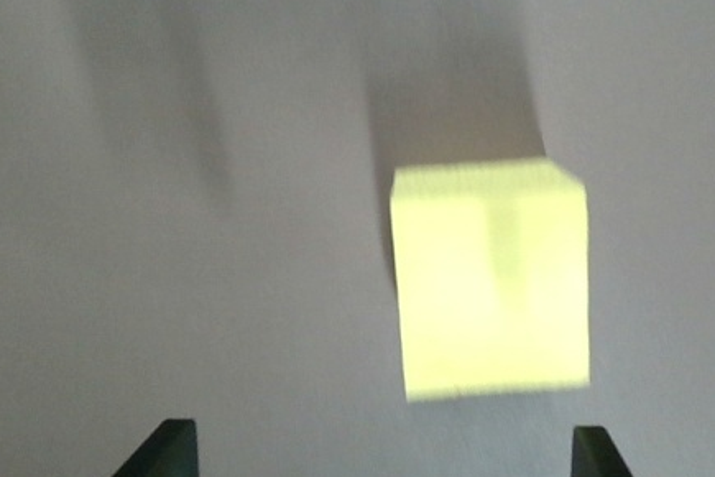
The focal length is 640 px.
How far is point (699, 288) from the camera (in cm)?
26.1
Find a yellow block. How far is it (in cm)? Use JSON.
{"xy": [488, 236], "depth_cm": 19.4}
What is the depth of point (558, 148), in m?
0.247
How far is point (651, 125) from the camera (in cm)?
24.6
